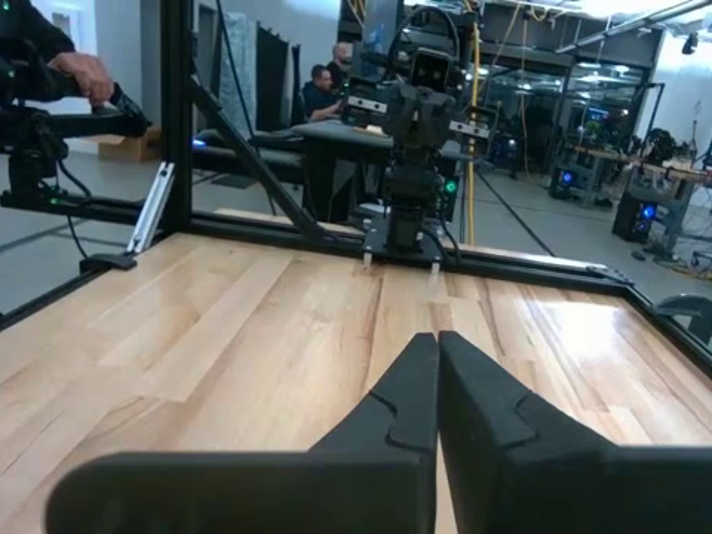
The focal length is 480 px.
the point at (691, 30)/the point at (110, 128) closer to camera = the point at (110, 128)
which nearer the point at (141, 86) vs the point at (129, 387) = the point at (129, 387)
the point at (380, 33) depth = 1.3 m
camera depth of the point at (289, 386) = 0.4 m
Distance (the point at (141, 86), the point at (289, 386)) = 6.2 m
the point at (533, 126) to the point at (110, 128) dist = 5.8 m
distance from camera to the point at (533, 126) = 5.7 m
